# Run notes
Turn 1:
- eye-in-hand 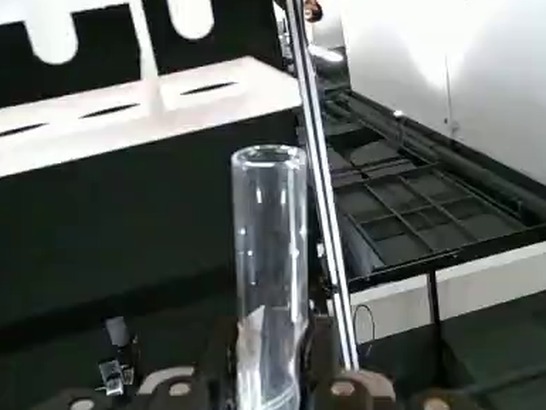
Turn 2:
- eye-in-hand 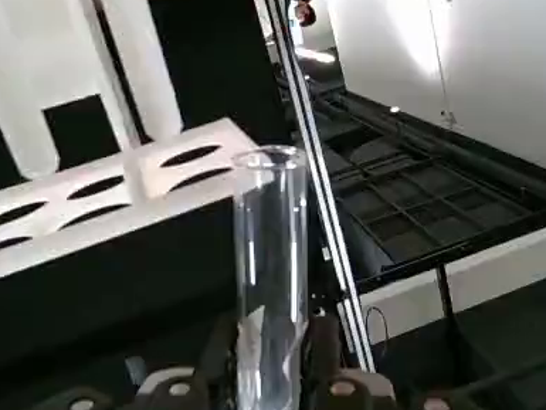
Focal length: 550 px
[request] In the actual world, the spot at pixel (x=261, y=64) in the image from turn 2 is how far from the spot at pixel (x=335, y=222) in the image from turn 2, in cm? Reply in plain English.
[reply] 45cm or so.
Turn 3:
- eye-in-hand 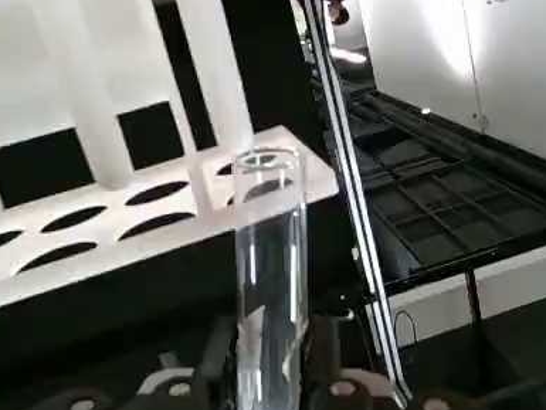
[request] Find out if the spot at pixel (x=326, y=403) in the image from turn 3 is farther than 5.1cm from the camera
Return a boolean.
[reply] True
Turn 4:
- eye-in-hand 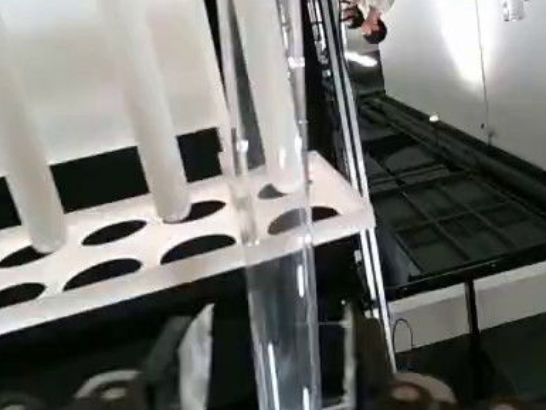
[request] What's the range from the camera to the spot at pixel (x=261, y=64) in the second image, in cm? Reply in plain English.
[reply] Estimated at 131cm.
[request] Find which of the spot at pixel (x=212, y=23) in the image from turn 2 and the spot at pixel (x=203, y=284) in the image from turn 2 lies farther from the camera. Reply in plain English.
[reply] The spot at pixel (x=203, y=284) in the image from turn 2 is more distant.
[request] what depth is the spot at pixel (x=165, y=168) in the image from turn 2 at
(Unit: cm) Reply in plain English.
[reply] Looks like 17cm.
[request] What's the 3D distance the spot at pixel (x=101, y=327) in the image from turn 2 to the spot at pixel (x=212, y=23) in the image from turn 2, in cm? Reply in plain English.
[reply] 81cm or so.
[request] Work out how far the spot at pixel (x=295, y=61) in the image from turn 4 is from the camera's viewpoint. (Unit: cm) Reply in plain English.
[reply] The camera is 13cm from the spot at pixel (x=295, y=61) in the image from turn 4.
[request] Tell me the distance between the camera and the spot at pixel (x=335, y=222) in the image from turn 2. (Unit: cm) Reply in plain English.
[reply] About 145cm.
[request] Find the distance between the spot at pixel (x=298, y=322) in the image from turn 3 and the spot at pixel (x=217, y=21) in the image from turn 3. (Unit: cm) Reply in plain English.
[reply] About 7cm.
